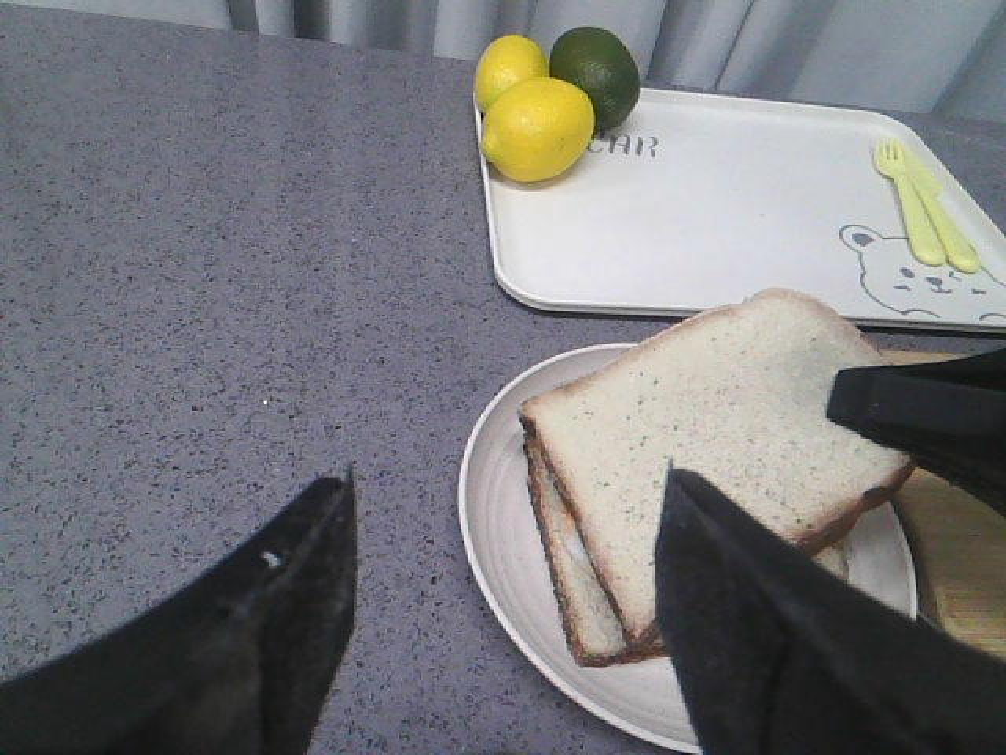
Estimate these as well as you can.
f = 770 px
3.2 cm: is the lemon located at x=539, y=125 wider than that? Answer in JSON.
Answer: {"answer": true}
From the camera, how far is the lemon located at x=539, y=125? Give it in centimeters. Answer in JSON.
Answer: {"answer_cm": 49.2}
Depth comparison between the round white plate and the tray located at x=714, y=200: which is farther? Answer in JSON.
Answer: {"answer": "tray"}
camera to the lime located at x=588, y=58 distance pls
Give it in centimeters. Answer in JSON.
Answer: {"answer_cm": 54.6}
